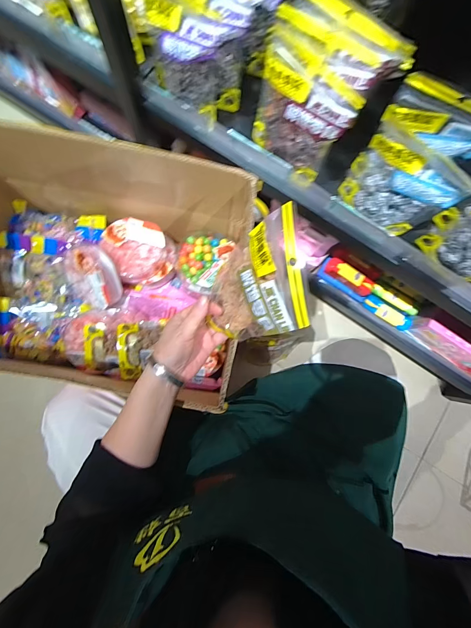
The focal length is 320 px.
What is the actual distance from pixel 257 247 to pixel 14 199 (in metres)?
0.69

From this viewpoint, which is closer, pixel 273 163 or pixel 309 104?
pixel 309 104

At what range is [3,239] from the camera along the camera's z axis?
0.70 m

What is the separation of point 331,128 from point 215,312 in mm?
245

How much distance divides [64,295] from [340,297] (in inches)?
25.36

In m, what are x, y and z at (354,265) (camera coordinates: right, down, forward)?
(0.242, -0.099, 0.644)

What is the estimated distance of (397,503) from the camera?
0.80 m

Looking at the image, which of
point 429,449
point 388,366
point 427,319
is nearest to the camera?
point 388,366

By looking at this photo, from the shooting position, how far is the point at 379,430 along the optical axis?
17.63 inches

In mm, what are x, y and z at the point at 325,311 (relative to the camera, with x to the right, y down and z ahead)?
(247, -6, 862)

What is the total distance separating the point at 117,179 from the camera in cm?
56.6

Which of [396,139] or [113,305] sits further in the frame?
[113,305]

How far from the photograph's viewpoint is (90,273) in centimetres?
65.2

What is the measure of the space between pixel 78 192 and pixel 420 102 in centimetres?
62.4

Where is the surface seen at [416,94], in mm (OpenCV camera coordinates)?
(197, -238, 342)

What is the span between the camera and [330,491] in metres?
0.43

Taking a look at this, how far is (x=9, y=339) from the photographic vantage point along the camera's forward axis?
2.351 ft

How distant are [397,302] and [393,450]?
0.31 metres

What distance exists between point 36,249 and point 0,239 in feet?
0.27

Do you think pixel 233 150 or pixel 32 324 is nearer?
pixel 233 150

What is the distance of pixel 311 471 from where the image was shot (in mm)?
451

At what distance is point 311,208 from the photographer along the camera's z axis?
0.48 meters

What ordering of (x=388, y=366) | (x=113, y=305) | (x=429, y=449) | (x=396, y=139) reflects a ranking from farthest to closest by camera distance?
(x=429, y=449) > (x=113, y=305) > (x=388, y=366) > (x=396, y=139)
